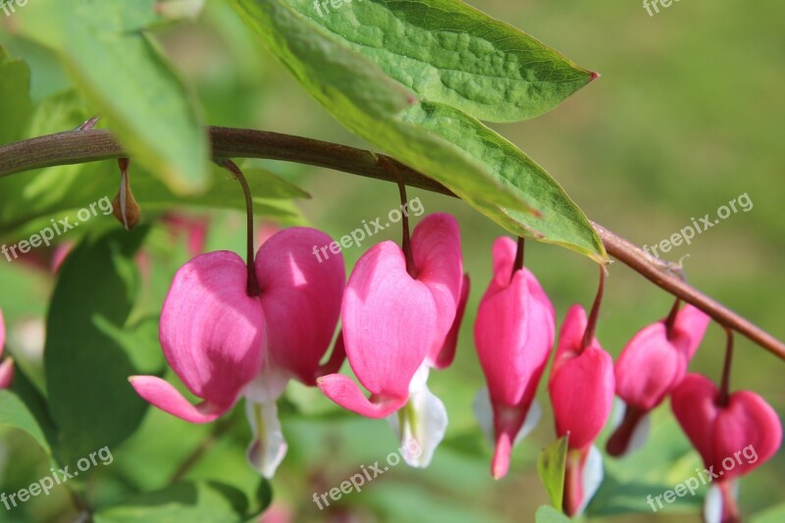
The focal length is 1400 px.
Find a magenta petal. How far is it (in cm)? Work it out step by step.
Position in the image: (212, 328)
Opposite edges: (208, 253), (218, 408)
Span in pixels = √((218 − 208)² + (408 − 253)²) = 155 px
Real span ≈ 1.7 cm
Depth = focal length × real span / span in pixels = 1400 × 1.7 / 155 = 15.4 cm
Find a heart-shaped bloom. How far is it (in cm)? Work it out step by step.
Position in the image: (402, 333)
Opposite edges: (406, 460), (426, 217)
Span in pixels = √((426 − 406)² + (460 − 217)²) = 244 px
Real span ≈ 2.7 cm
Depth = focal length × real span / span in pixels = 1400 × 2.7 / 244 = 15.5 cm
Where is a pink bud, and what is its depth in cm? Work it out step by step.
Position in the image: (511, 347)
Opposite edges: (501, 477), (513, 241)
Span in pixels = √((513 − 501)² + (477 − 241)²) = 236 px
Real span ≈ 2.8 cm
Depth = focal length × real span / span in pixels = 1400 × 2.8 / 236 = 16.6 cm
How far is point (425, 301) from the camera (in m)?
0.153
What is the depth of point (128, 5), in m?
0.123
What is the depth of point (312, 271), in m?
0.156
